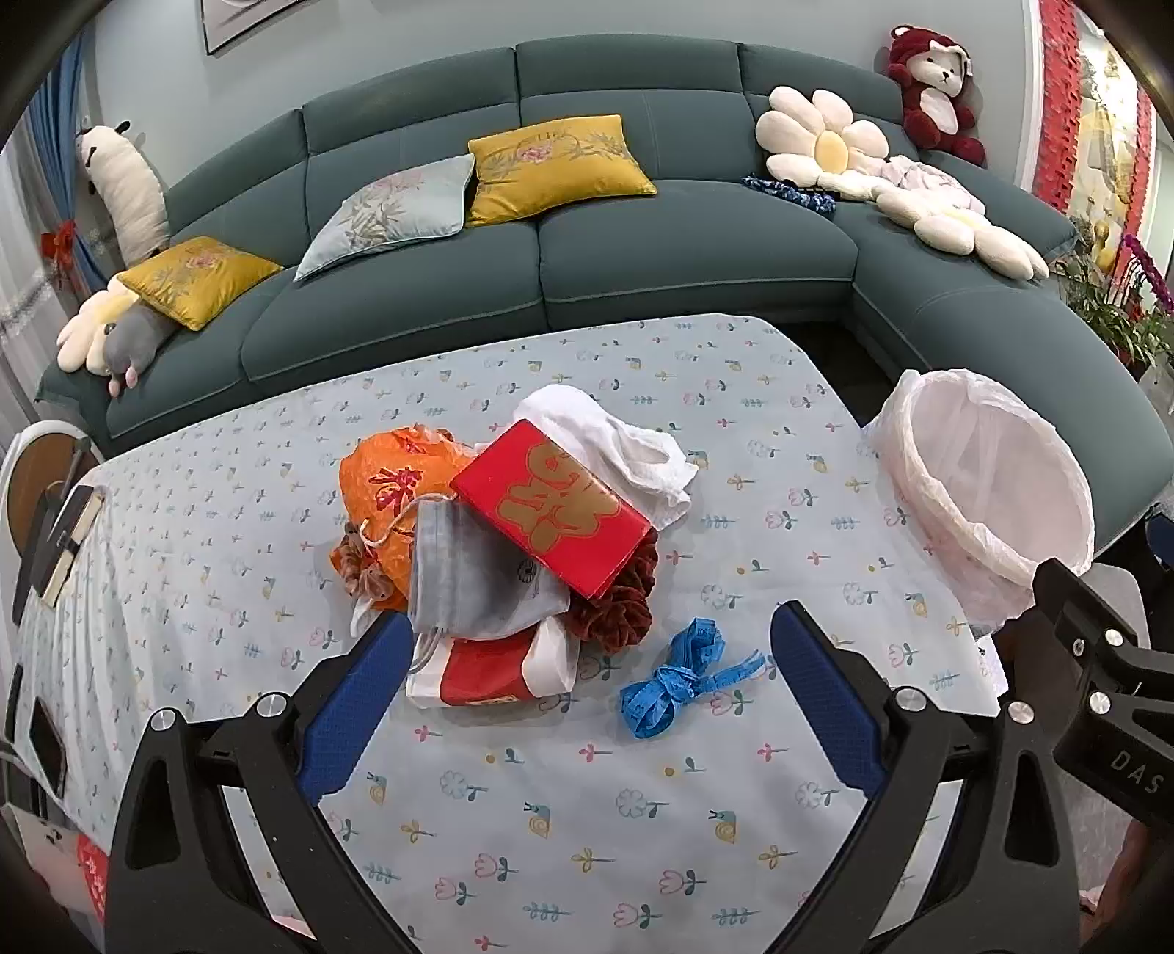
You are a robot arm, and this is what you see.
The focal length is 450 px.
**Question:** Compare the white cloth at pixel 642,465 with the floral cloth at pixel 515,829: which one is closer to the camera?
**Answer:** The floral cloth.

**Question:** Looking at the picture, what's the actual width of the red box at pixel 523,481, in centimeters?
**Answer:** 5.3 cm.

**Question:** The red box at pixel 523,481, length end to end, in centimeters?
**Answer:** 9.2 cm.

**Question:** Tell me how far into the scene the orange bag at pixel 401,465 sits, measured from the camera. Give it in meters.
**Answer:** 0.262 m.

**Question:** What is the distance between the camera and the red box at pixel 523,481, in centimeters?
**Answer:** 23.0 cm.

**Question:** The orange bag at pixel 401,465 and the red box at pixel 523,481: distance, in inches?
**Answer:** 3.5 in.

